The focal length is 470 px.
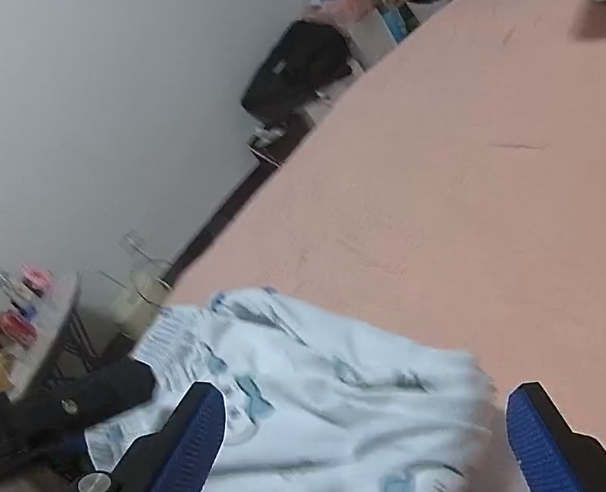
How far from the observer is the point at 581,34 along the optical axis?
2.184ft

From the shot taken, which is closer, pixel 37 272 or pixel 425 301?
pixel 425 301

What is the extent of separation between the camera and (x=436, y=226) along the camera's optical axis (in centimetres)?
54.7

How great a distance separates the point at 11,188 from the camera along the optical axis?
1.766 meters

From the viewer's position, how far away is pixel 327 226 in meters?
0.697

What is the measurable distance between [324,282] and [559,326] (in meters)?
0.313

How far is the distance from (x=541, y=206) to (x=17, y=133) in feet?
6.684

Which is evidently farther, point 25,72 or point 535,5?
point 25,72

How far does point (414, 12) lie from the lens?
228.8 centimetres

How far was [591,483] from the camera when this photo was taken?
0.215 ft

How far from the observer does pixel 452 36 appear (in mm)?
977

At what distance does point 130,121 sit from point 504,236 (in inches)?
75.18

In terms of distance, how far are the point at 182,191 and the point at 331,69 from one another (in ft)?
2.979

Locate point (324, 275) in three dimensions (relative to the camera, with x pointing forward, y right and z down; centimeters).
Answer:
(61.3, 2.8, 3.9)

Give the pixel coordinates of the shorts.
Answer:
[356, 458]

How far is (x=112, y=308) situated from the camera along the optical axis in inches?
80.98

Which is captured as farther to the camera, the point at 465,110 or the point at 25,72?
the point at 25,72

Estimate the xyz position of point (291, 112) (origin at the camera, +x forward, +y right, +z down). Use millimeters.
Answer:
(2133, -61, -622)
